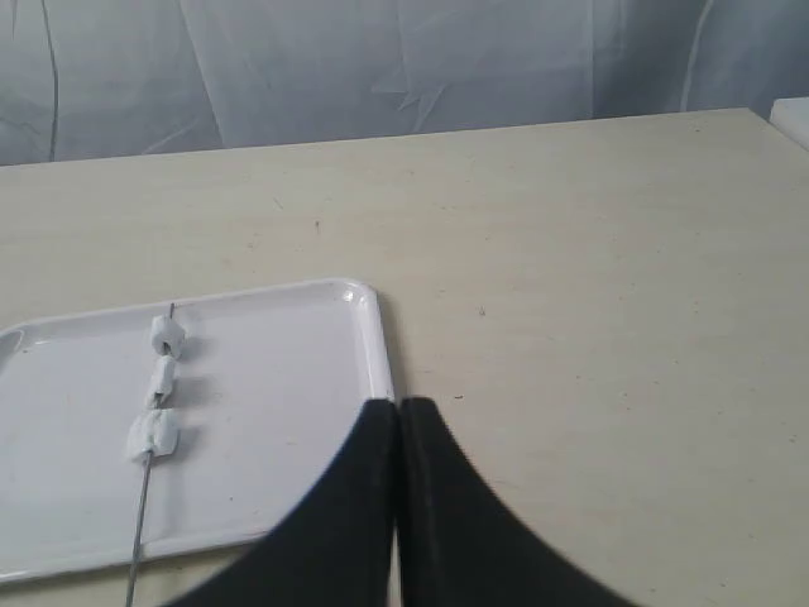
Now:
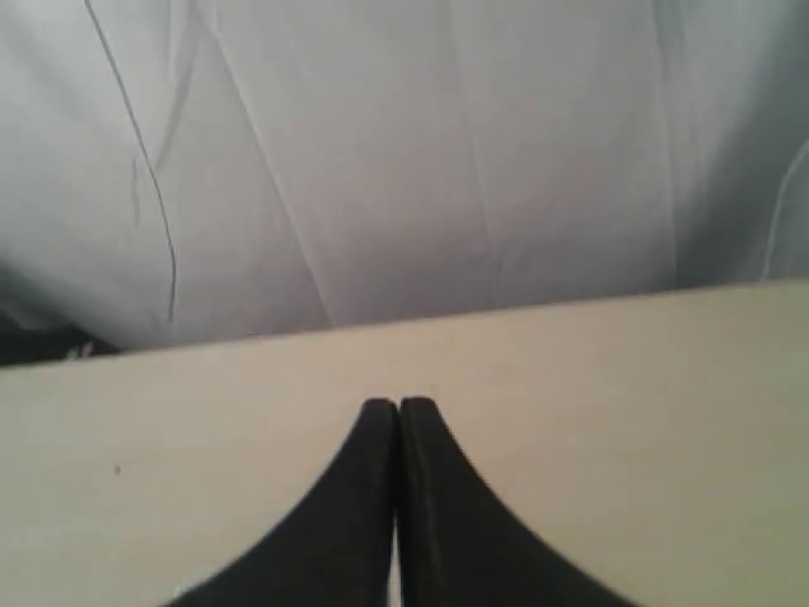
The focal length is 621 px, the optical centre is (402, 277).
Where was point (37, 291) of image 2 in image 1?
out of view
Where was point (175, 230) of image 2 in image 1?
[57, 40]
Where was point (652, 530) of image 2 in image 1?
[541, 271]
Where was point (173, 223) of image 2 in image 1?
[56, 29]
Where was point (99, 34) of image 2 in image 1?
out of view
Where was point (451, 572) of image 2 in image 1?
on the gripper
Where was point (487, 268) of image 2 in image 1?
[400, 115]
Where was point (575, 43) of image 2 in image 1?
out of view
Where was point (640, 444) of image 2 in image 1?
[537, 215]
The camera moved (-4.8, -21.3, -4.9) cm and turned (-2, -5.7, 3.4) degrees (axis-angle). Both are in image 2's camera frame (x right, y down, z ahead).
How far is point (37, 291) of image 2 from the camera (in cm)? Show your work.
Match in image 1: out of view, so can't triangulate
Depth ~ 87.8 cm
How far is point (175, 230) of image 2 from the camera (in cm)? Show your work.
Match in image 1: (57, 40)
Lens distortion: small
Corrected for the turn = (57, 40) rotated by (2, 5.7, -3.4) degrees = (117, 46)
Parallax in y = 46 - 230 = -184 px
Pixels from centre = 46 - 277 = -231 px
Depth = (focal length * move down - pixels from centre * move ahead) / parallax = (621 * (-21.3) - (-231) * (-4.9)) / (-184) = (-13227.3 - 1131.9) / (-184) = -14359.2 / (-184) = 78.0 cm
